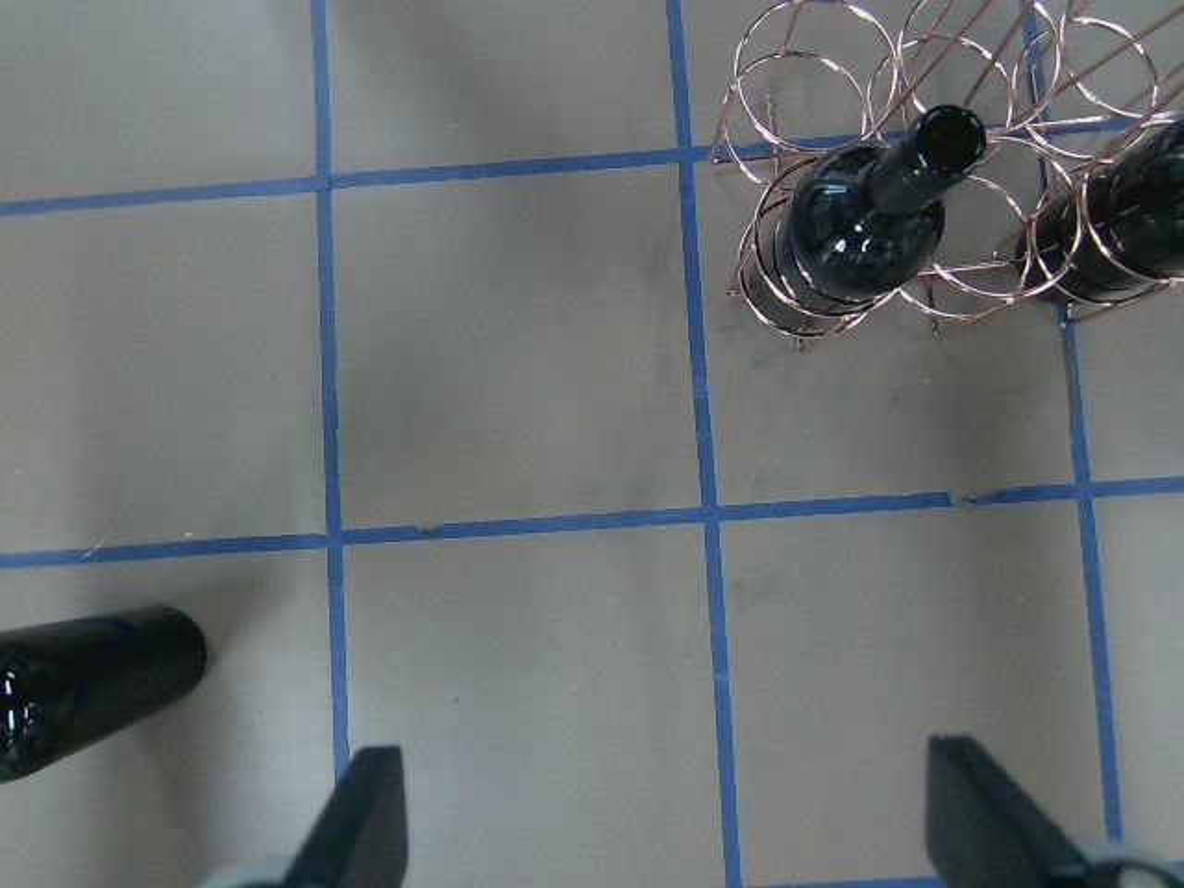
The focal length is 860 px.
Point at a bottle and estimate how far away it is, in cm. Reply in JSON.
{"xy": [80, 679], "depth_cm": 42.5}
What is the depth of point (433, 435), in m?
0.558
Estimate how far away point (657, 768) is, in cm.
53.9
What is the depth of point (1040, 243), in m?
0.496
